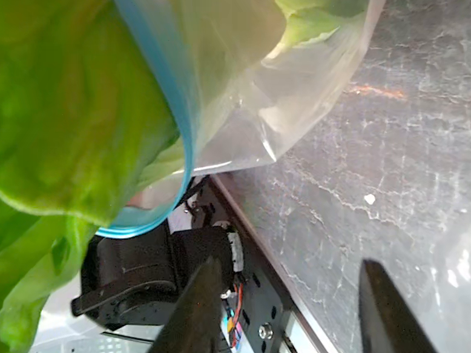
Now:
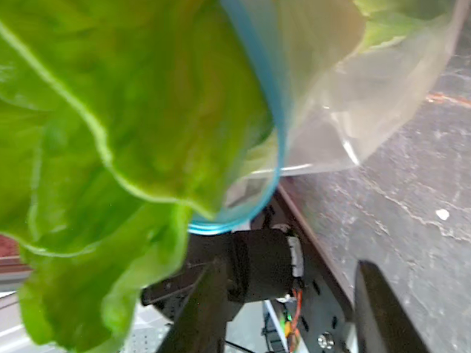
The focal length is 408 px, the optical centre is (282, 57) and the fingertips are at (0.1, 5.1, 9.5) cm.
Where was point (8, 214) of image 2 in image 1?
out of view
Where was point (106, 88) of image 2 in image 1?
out of view
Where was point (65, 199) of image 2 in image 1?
out of view
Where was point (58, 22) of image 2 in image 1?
out of view
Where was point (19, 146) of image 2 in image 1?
out of view
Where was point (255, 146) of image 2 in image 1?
[166, 149]
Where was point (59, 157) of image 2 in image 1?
out of view
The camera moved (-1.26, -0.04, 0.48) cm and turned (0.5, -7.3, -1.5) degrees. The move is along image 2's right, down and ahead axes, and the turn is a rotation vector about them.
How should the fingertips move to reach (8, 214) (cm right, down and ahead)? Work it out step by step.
In image 1: out of view, so can't triangulate
Depth by eye ≈ 9.5 cm
Right of the camera ≈ -6.4 cm
Down from the camera ≈ 3.4 cm
Offset = (right, down, depth) - fingertips = (-6.4, 3.4, 9.5) - (0.1, 5.1, 9.5) = (-6.5, -1.7, 0.0) cm
Would closing now pinch that exact spot? no
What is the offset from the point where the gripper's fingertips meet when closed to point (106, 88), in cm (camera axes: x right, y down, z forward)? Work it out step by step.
In image 1: out of view, so can't triangulate
Depth by eye ≈ 8.3 cm
Right of the camera = (x - centre x) × depth / focal length = (106 - 282) × 8.3 / 408 = -3.6 cm
Down from the camera = (y - centre y) × depth / focal length = (88 - 57) × 8.3 / 408 = 0.6 cm
Offset = (right, down, depth) - fingertips = (-3.6, 0.6, 8.3) - (0.1, 5.1, 9.5) = (-3.7, -4.5, -1.2) cm
Would closing now pinch that exact spot? no
